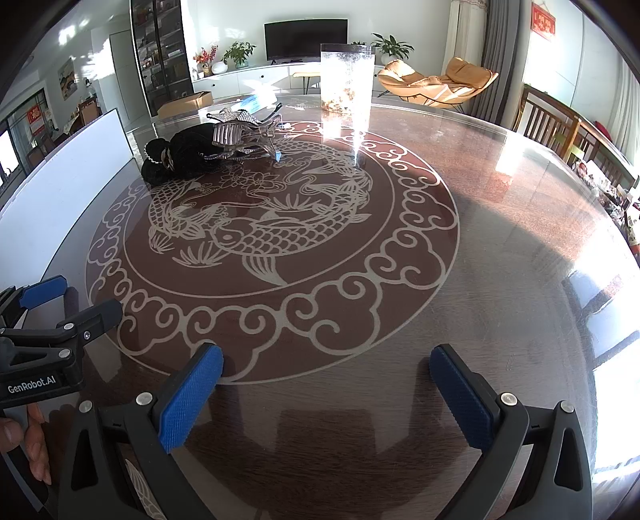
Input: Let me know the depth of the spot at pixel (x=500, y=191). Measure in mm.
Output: 209mm
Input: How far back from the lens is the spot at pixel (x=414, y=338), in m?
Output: 0.121m
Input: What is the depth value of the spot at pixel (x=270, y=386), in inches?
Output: 4.2in
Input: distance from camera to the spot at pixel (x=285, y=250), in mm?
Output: 156mm
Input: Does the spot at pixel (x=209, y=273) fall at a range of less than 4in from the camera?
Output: no
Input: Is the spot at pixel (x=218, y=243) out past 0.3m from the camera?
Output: no
